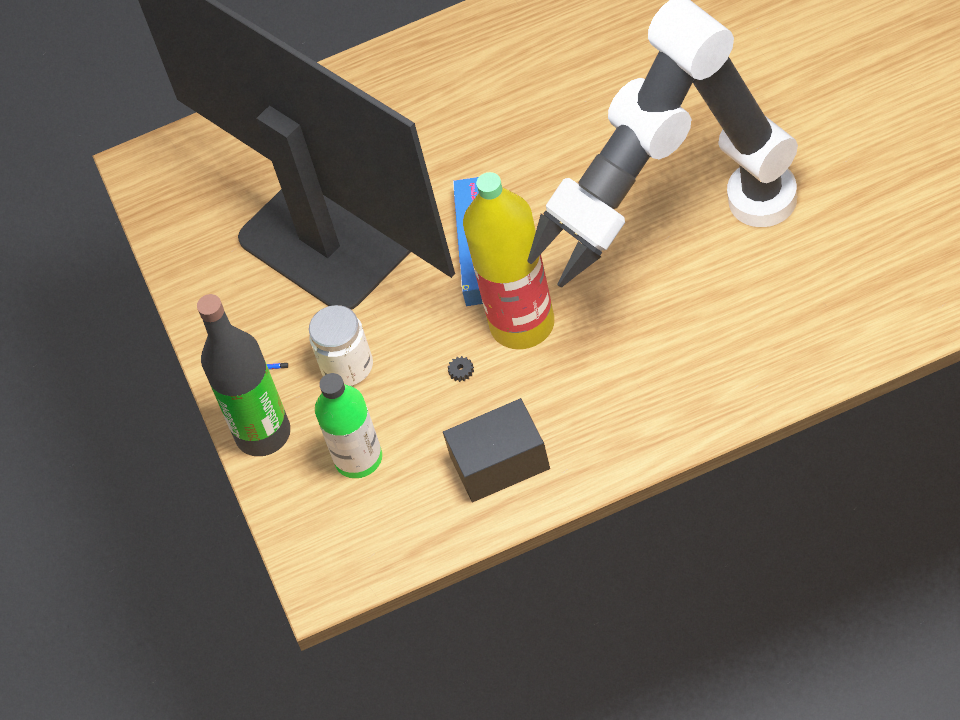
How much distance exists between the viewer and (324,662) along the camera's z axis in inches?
156.21

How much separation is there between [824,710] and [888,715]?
95 mm

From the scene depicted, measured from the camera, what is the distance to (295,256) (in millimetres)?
3463

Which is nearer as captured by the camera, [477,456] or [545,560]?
[477,456]

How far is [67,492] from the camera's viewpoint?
13.814ft

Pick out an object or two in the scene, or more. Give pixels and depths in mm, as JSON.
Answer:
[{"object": "gear", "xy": [461, 365], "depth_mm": 3329}]

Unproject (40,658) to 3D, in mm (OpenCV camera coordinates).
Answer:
(-704, 478, 4046)

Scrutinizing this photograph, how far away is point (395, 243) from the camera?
3.450 meters

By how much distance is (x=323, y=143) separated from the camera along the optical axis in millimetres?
3232

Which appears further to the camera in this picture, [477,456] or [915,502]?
[915,502]

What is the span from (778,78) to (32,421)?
1.496 meters

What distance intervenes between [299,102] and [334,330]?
0.993ft

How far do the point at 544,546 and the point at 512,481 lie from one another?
819 mm

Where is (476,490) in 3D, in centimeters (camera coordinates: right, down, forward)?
(-0.4, 16.5, 320.2)

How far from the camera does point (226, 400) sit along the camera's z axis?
3196mm

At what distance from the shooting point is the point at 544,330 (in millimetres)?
3326

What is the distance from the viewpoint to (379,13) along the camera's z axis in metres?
4.684

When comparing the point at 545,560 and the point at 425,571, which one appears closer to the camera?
the point at 425,571
